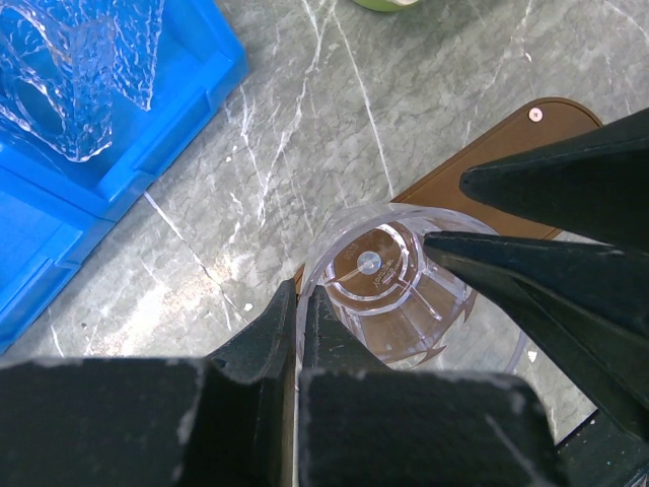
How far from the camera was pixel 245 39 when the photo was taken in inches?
13.10

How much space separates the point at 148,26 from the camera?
0.867 feet

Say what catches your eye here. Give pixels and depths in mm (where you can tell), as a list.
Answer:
- clear plastic cup [385,295]
- dark-brown tray [526,128]: 320 mm

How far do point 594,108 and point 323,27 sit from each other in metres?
0.254

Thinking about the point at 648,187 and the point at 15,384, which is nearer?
the point at 15,384

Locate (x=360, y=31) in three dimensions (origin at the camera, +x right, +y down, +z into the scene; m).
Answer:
(0.032, -0.185, 0.341)

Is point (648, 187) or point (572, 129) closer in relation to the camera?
point (648, 187)

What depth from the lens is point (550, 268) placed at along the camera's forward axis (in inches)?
3.39

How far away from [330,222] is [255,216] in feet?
0.203

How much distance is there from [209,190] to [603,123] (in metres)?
0.355

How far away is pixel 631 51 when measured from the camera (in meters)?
0.362

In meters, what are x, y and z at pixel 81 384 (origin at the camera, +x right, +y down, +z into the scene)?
(-0.020, 0.012, 0.033)

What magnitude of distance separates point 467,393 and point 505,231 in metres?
0.316

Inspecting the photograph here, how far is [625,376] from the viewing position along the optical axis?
3.58 inches

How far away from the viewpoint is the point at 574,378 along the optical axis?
11.1 cm

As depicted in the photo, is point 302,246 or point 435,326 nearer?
point 435,326

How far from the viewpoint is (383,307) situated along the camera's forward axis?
210mm

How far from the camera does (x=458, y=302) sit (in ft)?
0.599
